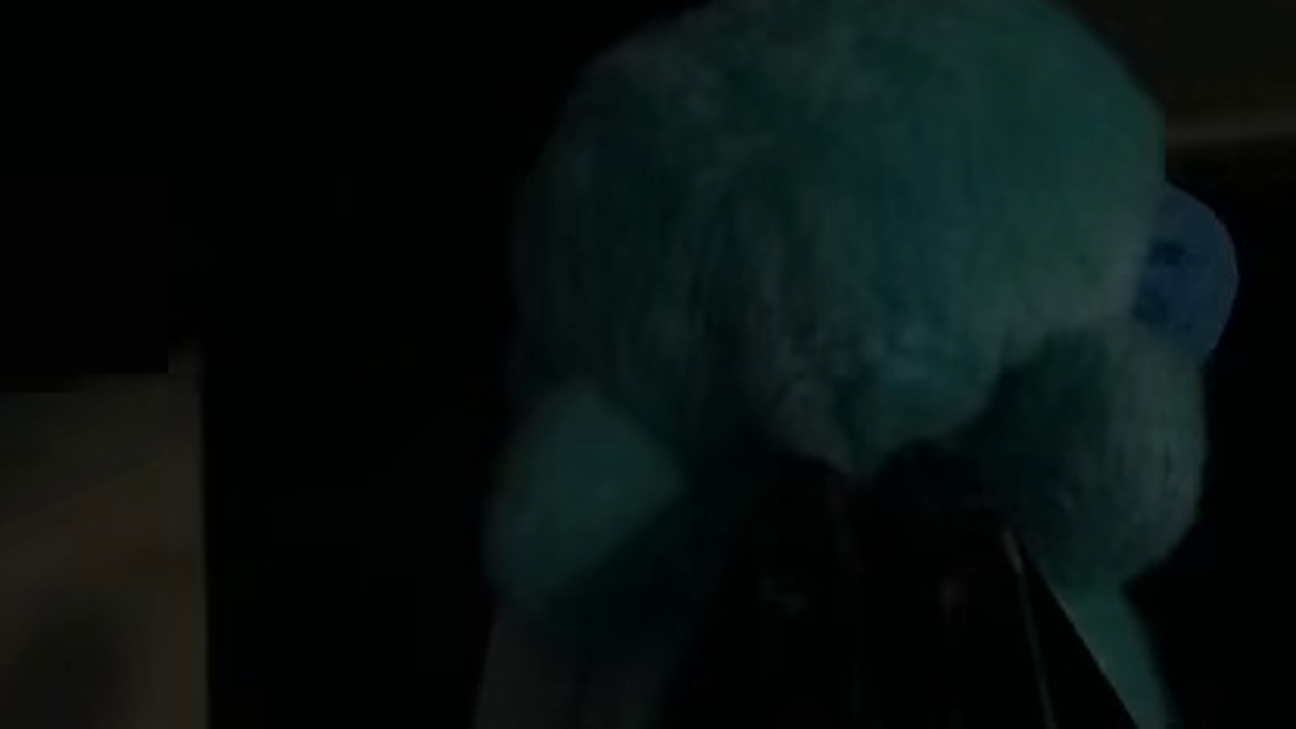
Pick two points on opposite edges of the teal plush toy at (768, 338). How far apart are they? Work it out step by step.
Physical span ~ 6.5 cm
Edge pixels: (519, 314), (1197, 381)
Span in pixels = sqrt((1197 - 519)**2 + (381 - 314)**2) = 681 px
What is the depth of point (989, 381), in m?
0.108
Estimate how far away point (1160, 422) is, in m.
0.102
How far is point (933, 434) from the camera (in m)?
0.107
